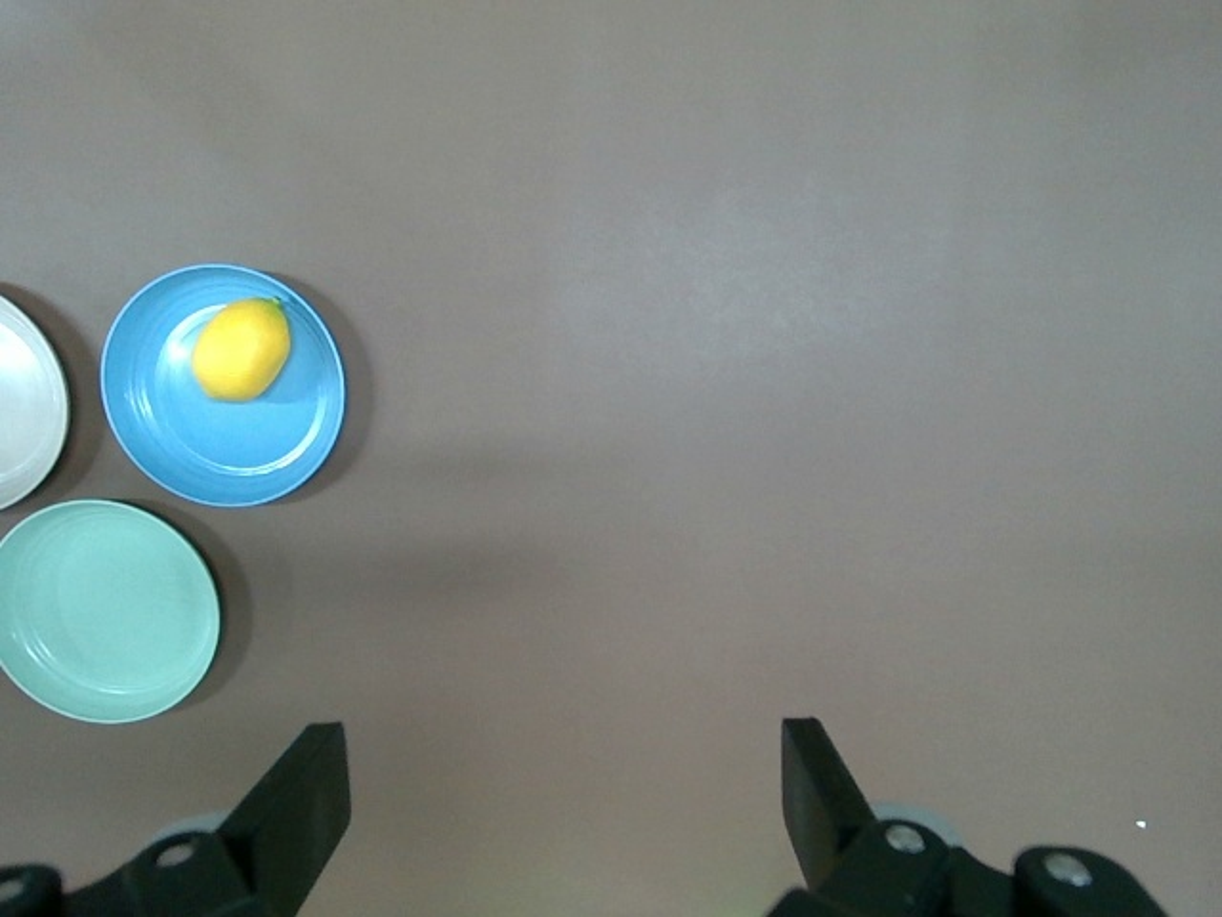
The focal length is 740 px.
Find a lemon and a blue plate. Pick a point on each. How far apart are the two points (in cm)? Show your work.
Lemon: pixel (239, 354), depth ~ 55.7 cm
Blue plate: pixel (218, 453), depth ~ 62.4 cm
Offset in the image plane ~ 9.1 cm
Depth offset = 62.4 - 55.7 = 6.7 cm
Straight-line distance = sqrt(offset in the image plane**2 + depth offset**2) = sqrt(9.1**2 + 6.7**2) = 11.3 cm
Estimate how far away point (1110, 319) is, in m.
0.63
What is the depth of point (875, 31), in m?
0.60
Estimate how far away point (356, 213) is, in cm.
61.3
